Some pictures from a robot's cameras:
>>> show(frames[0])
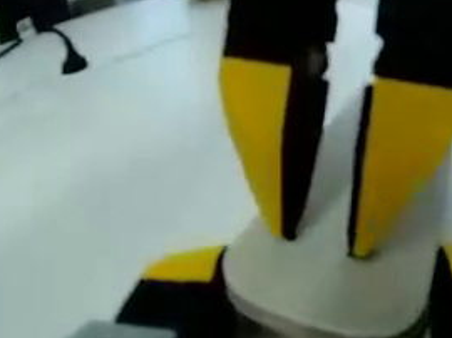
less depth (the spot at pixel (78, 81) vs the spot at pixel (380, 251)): spot at pixel (380, 251)
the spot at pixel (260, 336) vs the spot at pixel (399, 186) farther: spot at pixel (260, 336)
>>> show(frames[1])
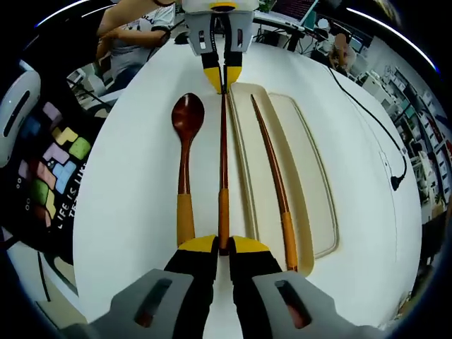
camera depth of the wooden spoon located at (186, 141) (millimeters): 155
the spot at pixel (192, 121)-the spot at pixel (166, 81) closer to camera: spot at pixel (192, 121)
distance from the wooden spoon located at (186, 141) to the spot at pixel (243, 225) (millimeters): 104
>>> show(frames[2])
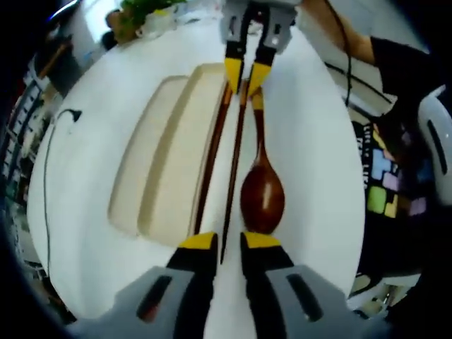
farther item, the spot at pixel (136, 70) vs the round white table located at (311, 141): spot at pixel (136, 70)
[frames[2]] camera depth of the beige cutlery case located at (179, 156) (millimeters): 152
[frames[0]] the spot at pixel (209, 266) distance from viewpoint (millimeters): 102
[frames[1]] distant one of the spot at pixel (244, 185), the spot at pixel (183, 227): spot at pixel (244, 185)
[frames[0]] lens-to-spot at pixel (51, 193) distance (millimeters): 192
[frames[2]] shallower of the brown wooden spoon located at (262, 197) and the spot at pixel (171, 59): brown wooden spoon located at (262, 197)
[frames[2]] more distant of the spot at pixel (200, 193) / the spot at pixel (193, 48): spot at pixel (193, 48)
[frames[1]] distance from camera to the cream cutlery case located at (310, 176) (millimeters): 158
